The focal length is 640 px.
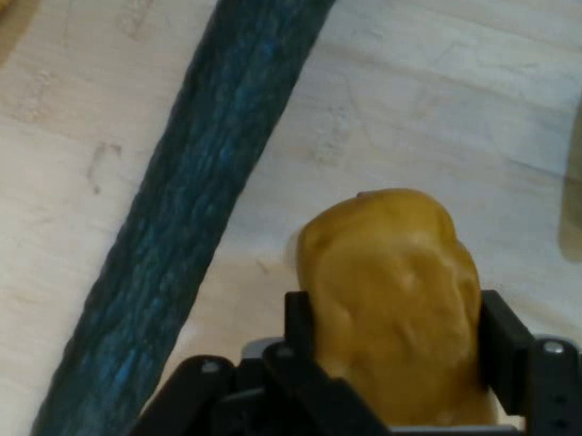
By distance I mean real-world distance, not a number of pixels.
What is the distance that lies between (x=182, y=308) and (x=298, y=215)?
6.0 centimetres

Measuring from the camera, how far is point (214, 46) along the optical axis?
0.769 feet

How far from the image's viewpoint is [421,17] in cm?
26.6

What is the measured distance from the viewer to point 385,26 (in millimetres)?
267

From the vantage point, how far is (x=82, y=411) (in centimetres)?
22.2

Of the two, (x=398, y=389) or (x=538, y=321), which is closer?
(x=398, y=389)

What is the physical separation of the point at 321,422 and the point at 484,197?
0.17 m

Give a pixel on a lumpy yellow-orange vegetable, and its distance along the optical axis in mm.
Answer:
(395, 299), 162 mm

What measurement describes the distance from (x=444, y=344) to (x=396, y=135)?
120 millimetres

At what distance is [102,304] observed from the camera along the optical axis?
22.9cm

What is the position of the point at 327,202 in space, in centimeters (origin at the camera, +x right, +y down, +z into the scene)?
(1.5, -0.6, 25.9)

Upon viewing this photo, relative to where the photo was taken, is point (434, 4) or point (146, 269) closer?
point (146, 269)

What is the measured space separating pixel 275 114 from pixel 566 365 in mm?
147

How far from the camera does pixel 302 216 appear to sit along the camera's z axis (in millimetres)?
260

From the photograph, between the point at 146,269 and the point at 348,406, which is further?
the point at 146,269

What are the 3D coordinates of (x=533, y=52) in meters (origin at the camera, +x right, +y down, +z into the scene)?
(0.096, -0.066, 0.260)

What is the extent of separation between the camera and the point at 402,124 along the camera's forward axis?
26.1 cm

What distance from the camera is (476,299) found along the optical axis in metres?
0.17
